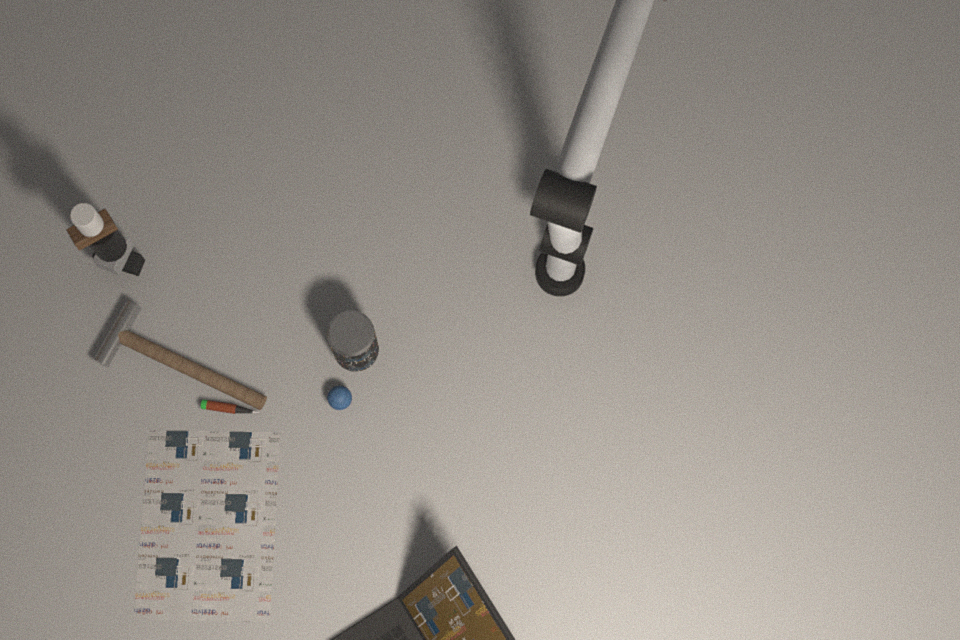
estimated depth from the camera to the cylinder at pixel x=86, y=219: 2.04 m
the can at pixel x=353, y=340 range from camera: 2.12 m
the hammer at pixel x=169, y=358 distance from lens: 2.19 m
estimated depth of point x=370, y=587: 2.12 m
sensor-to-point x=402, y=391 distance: 2.21 m
